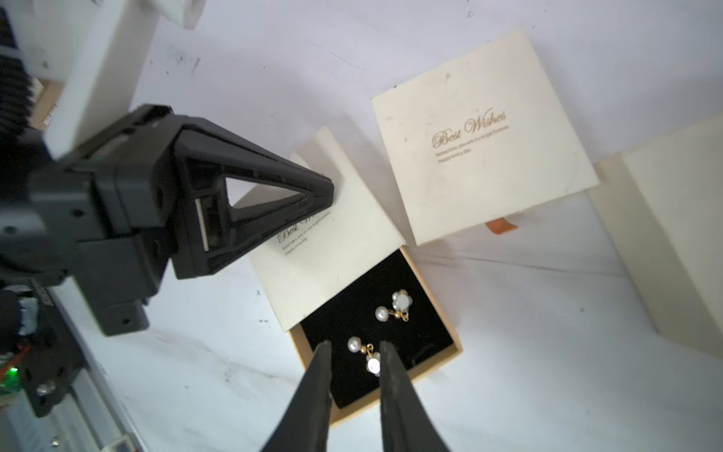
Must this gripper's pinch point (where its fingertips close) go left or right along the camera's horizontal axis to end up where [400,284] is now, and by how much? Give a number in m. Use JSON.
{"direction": "right", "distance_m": 0.028}

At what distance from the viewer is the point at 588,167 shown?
12.6 cm

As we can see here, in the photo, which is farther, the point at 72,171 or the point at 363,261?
the point at 363,261

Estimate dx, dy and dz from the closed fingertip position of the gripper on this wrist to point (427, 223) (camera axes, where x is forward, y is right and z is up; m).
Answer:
(0.048, 0.041, 0.048)

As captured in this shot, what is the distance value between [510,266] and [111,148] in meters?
0.21

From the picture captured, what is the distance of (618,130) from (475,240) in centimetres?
10.4

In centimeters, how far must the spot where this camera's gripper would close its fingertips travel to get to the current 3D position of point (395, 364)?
2.1

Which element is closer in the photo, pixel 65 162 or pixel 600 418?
pixel 65 162

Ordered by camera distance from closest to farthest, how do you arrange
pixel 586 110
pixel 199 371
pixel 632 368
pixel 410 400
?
pixel 410 400
pixel 632 368
pixel 586 110
pixel 199 371

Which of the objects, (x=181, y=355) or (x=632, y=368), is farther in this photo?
(x=181, y=355)

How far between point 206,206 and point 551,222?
0.640ft

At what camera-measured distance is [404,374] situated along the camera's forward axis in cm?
7.7

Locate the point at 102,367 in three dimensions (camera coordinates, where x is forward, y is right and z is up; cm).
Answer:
(24.7, -24.5, -13.6)

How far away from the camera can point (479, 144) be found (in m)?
0.14

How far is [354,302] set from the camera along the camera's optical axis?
0.533 ft

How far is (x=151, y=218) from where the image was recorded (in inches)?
3.32

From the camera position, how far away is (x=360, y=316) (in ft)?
0.53

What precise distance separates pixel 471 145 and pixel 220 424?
26.6 cm

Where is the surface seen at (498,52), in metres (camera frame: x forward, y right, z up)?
(0.145, 0.083, 0.089)

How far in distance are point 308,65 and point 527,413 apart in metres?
0.28

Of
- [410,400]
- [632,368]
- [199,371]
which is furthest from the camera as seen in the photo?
[199,371]

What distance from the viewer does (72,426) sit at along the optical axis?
0.803ft

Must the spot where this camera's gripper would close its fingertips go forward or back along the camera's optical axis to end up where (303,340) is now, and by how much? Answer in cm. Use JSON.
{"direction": "forward", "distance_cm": 7.1}

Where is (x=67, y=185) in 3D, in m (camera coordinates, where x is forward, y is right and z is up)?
(0.078, -0.089, 0.009)

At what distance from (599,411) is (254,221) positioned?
21.5cm

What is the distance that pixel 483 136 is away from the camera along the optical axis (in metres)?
0.14

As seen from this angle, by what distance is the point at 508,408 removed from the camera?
0.496ft
